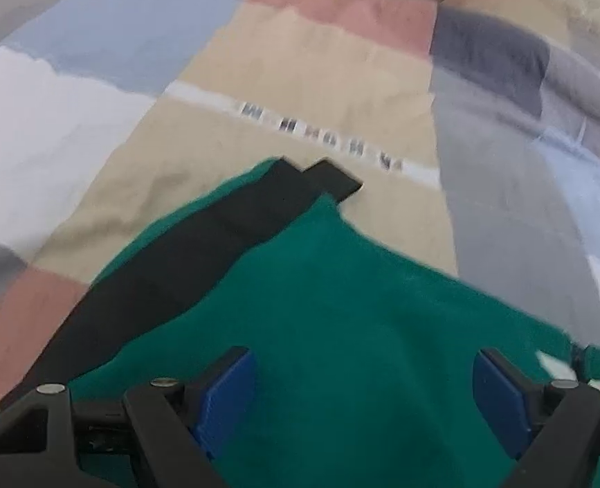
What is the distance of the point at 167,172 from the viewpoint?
331 millimetres

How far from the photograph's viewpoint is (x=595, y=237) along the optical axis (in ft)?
1.61

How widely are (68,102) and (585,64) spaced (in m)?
0.71

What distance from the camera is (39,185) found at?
0.915ft

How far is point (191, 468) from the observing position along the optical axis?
0.07 metres

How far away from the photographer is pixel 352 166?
0.41 m

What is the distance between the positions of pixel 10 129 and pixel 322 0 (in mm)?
480

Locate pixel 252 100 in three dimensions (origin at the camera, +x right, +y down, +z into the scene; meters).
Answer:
(-0.042, -0.123, 0.434)

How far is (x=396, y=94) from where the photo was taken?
0.54 m

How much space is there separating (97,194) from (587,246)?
448 mm

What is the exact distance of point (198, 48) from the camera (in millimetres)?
469

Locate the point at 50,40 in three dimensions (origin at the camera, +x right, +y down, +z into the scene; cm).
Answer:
(-22.3, -17.4, 39.1)

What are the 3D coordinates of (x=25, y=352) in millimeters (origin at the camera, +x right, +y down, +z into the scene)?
(-125, 49, 208)

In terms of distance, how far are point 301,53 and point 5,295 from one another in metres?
0.41

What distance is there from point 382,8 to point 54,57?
465 millimetres

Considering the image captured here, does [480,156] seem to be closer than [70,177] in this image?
No

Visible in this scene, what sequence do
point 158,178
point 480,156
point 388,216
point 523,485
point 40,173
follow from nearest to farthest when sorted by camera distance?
point 523,485, point 40,173, point 158,178, point 388,216, point 480,156

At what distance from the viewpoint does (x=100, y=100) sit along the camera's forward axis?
1.174 feet

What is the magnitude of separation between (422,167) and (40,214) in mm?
320

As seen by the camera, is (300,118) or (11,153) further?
(300,118)

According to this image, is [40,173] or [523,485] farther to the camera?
[40,173]

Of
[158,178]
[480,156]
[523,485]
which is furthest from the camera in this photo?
[480,156]

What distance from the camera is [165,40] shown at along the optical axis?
45.6cm
